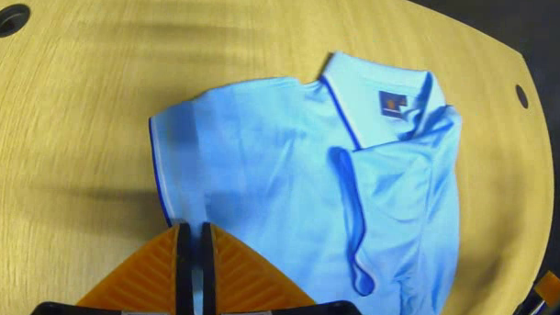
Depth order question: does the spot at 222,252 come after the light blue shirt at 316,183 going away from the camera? no
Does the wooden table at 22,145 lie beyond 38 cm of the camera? no
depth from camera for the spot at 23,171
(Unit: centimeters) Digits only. 18.3
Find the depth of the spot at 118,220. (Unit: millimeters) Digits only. 205
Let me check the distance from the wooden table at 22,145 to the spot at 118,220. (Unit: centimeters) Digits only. 12.2
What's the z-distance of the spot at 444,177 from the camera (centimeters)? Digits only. 31.4
